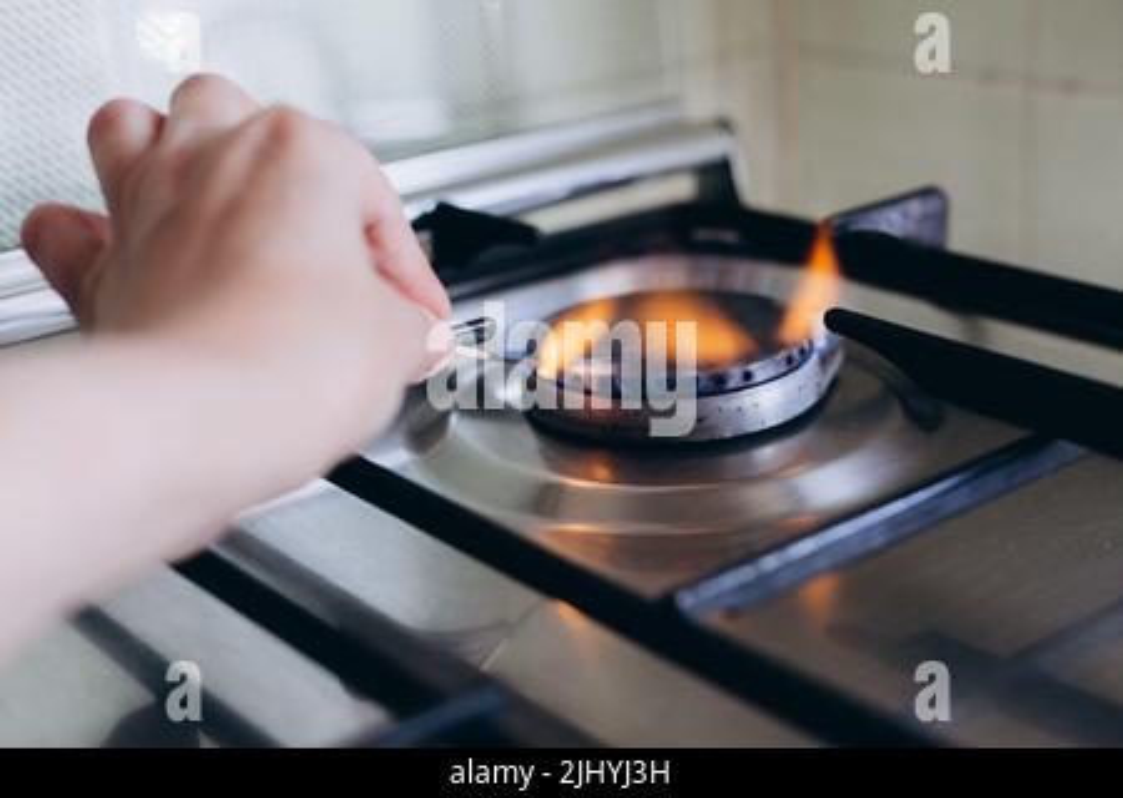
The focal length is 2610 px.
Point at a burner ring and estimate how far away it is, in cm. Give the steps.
Position in the image: (714, 385)
Opposite edges: (530, 415), (842, 357)
Size in pixels = sqrt((842 - 530)^2 + (415 - 357)^2) = 317 px
Actual size: about 9.0 cm
Depth = focal length * actual size / size in pixels = 2610 * 9.0 / 317 = 74.1 cm
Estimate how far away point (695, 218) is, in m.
0.890
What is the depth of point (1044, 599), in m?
0.669
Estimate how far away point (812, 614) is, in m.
0.662
